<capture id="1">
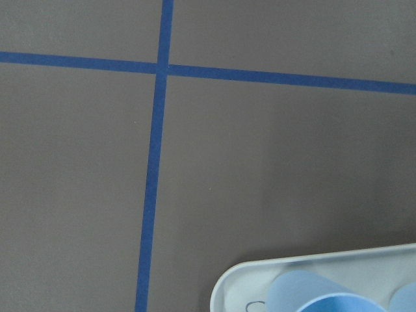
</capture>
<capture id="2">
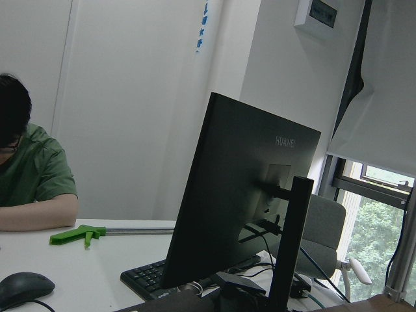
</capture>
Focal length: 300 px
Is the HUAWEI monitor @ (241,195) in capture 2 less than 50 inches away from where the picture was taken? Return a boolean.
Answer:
True
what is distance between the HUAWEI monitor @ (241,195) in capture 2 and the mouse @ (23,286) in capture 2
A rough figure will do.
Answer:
Around 18 inches.
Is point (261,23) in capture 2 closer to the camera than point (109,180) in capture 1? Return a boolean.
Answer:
False
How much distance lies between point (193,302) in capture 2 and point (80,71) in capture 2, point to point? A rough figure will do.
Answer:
Around 74 inches.
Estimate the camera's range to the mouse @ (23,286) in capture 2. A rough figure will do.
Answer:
Around 22 inches.
